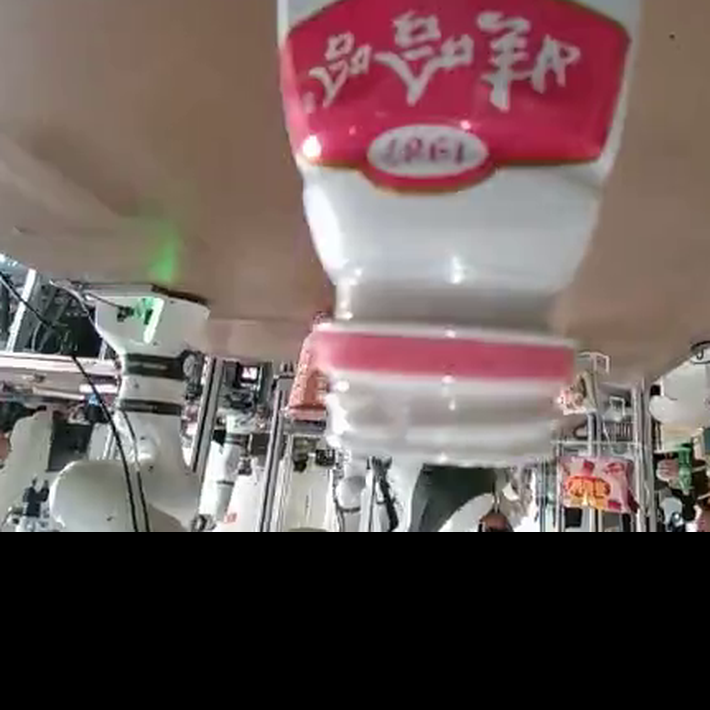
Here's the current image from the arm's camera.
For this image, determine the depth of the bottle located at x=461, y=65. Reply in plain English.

Looking through the camera, the bottle located at x=461, y=65 is about 74mm away.

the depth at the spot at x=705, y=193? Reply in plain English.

The range from the camera to the spot at x=705, y=193 is 567mm.

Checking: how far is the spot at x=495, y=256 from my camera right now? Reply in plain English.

The scene depth at the spot at x=495, y=256 is 81mm.

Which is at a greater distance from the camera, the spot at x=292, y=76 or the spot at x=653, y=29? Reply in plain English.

Measured from the camera, the farther of the spot at x=292, y=76 and the spot at x=653, y=29 is the spot at x=653, y=29.

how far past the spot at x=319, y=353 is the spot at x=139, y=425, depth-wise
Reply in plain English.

In this image, the spot at x=139, y=425 is behind the spot at x=319, y=353 by roughly 1036mm.

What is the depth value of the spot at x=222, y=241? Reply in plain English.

The photo places the spot at x=222, y=241 at a depth of 863mm.

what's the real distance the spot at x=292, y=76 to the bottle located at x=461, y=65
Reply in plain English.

The distance separating the spot at x=292, y=76 and the bottle located at x=461, y=65 is roughly 26mm.

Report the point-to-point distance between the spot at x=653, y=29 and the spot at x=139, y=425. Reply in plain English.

The distance from the spot at x=653, y=29 to the spot at x=139, y=425 is 1022mm.

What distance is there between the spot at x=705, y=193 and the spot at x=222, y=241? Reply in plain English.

The vector from the spot at x=705, y=193 to the spot at x=222, y=241 has a length of 581mm.

